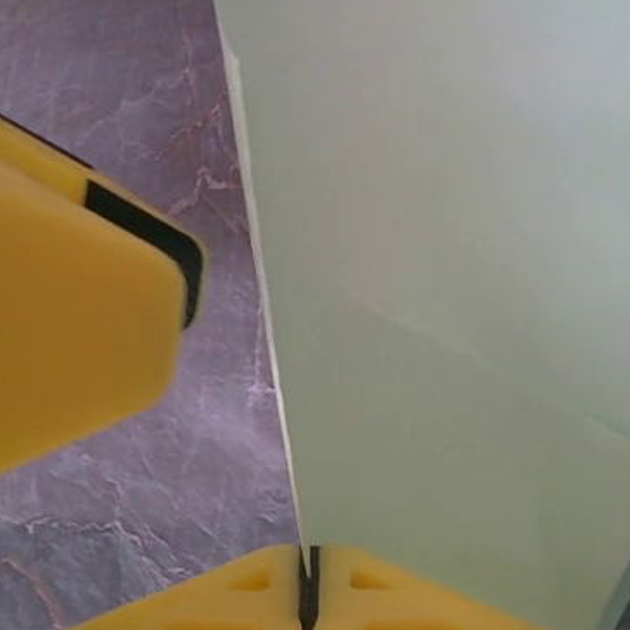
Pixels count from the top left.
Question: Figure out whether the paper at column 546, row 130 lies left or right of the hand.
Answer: Right

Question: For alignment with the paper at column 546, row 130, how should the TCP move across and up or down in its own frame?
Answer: 35 mm right; 54 mm up

